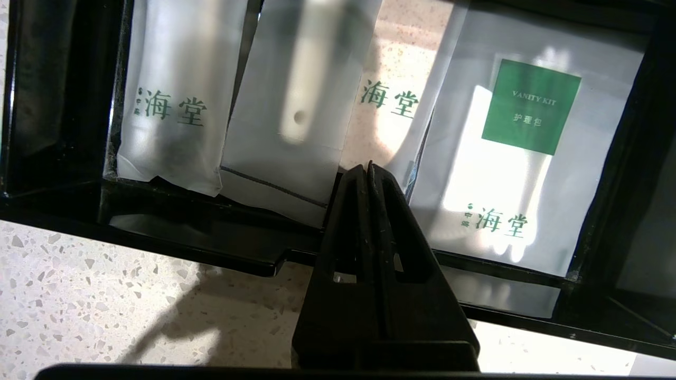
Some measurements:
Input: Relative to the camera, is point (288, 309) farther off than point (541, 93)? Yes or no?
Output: Yes
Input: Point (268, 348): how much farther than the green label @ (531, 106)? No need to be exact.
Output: 4cm
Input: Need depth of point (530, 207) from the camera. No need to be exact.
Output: 13cm
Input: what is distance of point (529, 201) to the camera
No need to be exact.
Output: 13cm
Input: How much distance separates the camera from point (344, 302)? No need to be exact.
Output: 8cm
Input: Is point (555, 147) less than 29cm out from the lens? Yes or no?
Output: Yes
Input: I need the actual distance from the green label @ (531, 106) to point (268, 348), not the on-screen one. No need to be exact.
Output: 15cm
